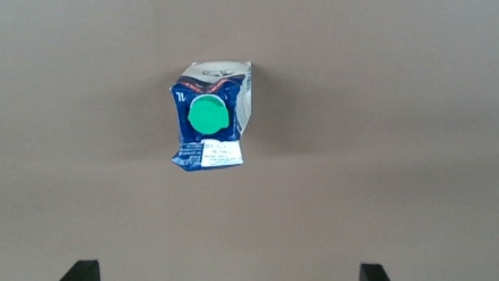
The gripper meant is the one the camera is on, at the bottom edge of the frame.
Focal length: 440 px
To aim directly at the round green cap, the end effector must shift, in its own camera frame, up.
The left/right displacement of the round green cap relative to the tool tip is 0.033 metres to the left.
The gripper's remaining advance to be level with the round green cap is 0.213 metres.
